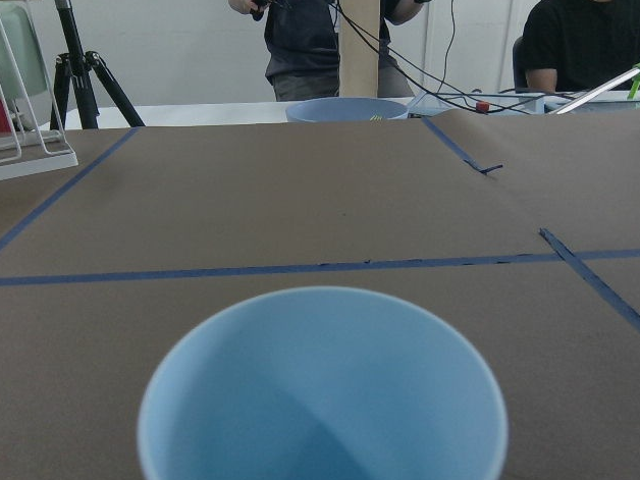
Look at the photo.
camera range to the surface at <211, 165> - 50.8 centimetres
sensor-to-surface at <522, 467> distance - 17.9 centimetres
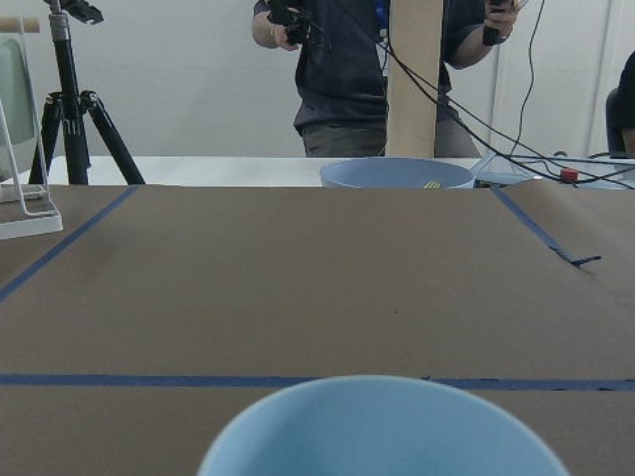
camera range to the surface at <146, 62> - 244.1 centimetres
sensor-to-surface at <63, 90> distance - 80.5 centimetres
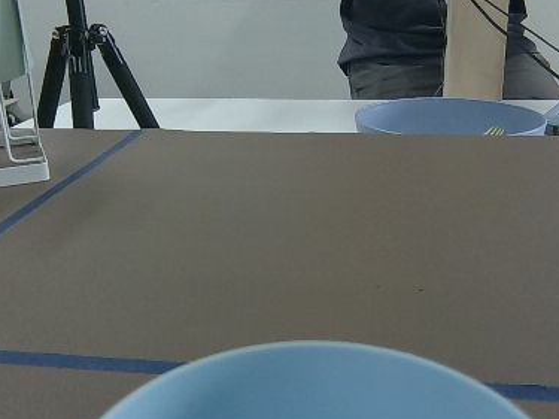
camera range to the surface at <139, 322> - 32.4 centimetres
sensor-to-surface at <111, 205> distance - 48.0 centimetres
